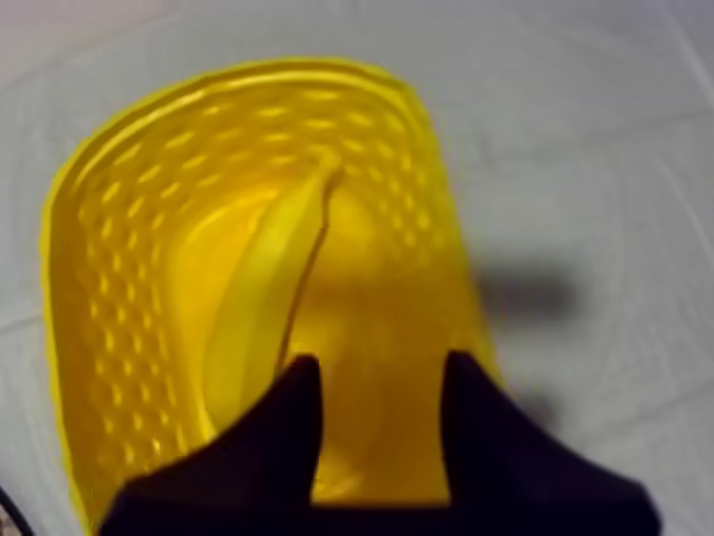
Prompt: distance camera the yellow basket at (94, 257)
Report lengths in centimeters. Roughly is fine.
Response: About 25 centimeters

Prompt: Answer this for the image: the spot at (234, 140) closer to the camera than the spot at (93, 64)?
Response: Yes

Prompt: Not the pixel distance, the real one: how far is the spot at (335, 362) from the yellow basket at (94, 257) (centimeters)? Roughly is fine.
Response: About 14 centimeters

Prompt: At what distance from the camera does the spot at (265, 208) appear (centimeters)? Roughly is fine.
Response: About 32 centimeters

